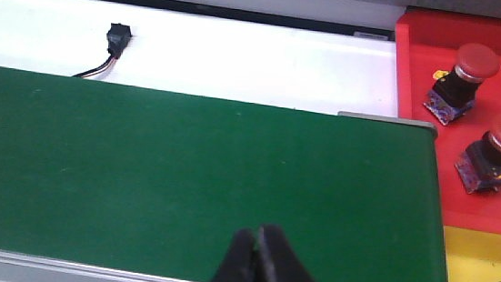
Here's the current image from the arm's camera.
- Hey, can you tell me if the red button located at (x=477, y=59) is wider than 0.6 inches? Reply YES or NO.
= YES
- Tell me the move, in the camera's own directions (left/right, up/down, forward/back), that brings the red button located at (x=477, y=59) to where the red tray located at (x=429, y=36) is. I need it in inches.
= 0.0 left, 1.7 up, 4.1 forward
- which way does the yellow tray located at (x=484, y=259) move in the image to get to the red button, up or down?
= up
- Does the yellow tray located at (x=484, y=259) have to shift right or left so it's in the horizontal middle of the photo?
= left
